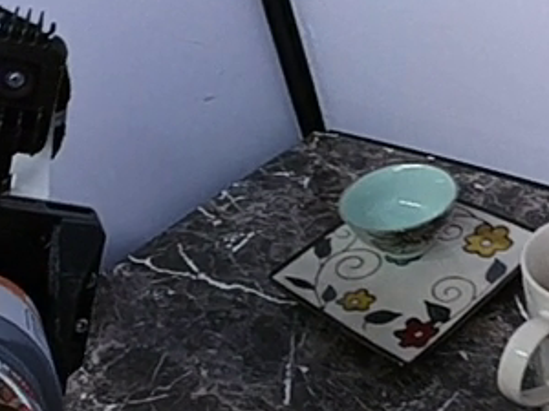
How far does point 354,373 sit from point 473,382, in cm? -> Approx. 10.4 centimetres
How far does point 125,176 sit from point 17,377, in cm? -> Approx. 73.2 centimetres
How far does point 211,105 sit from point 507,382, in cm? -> Approx. 65.3 centimetres
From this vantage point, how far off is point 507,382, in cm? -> Approx. 34.4 centimetres
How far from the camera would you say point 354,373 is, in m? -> Approx. 0.523 metres
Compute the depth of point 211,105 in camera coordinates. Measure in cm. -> Approx. 90.1 centimetres
